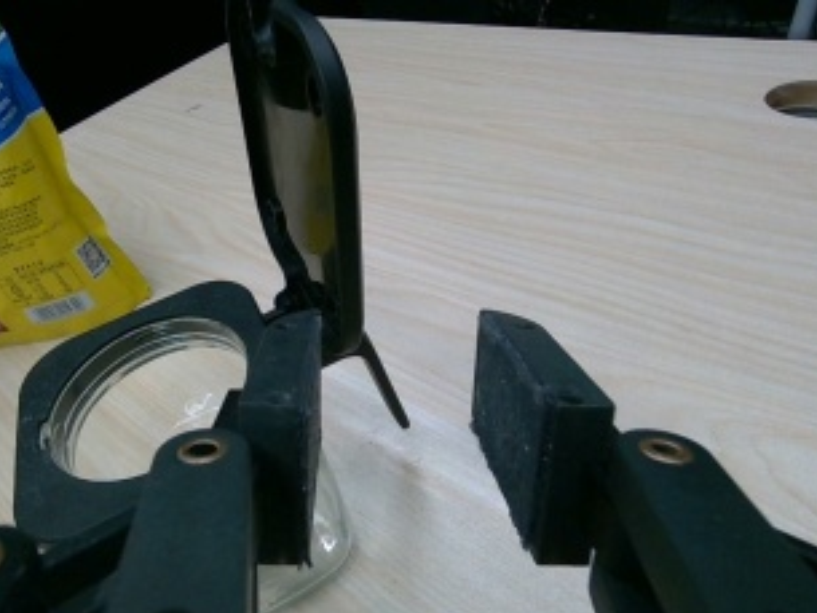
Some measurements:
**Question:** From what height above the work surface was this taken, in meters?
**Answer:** About 0.190 m

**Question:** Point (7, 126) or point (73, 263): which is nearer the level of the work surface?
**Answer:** Point (73, 263)

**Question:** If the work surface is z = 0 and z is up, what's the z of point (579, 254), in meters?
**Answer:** About 0.000 m

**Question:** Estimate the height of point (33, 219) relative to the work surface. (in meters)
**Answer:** About 0.067 m

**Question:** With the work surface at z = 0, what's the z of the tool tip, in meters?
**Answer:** About 0.108 m

